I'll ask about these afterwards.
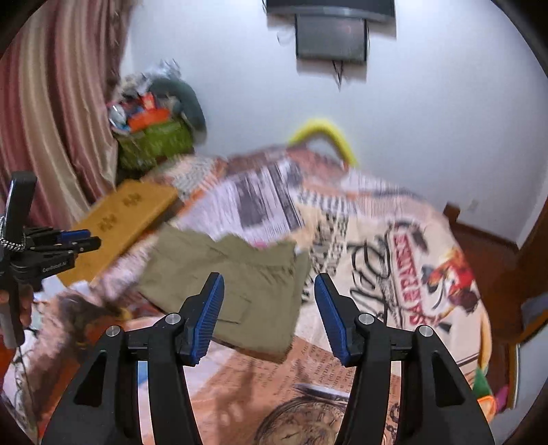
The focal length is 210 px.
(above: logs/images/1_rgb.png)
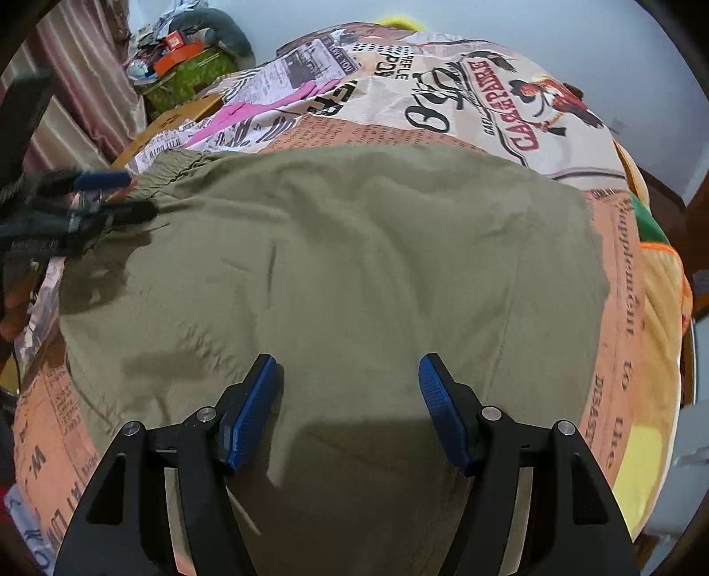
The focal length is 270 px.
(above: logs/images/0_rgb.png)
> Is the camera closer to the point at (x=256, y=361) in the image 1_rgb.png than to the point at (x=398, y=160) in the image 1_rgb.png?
yes
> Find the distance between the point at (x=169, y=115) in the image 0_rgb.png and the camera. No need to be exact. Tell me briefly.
Maybe 63cm.
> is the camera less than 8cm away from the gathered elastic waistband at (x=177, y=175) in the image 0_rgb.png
no
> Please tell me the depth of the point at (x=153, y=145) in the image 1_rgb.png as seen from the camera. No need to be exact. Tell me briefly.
120cm or so.
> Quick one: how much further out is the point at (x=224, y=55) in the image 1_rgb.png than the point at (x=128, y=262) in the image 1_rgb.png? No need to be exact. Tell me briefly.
Just about 70cm.
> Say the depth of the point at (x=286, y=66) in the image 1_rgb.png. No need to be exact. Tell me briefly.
About 102cm.
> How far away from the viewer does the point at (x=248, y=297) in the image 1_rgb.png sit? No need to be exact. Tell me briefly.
29cm.
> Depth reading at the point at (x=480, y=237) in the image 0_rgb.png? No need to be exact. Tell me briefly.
Close to 14cm.
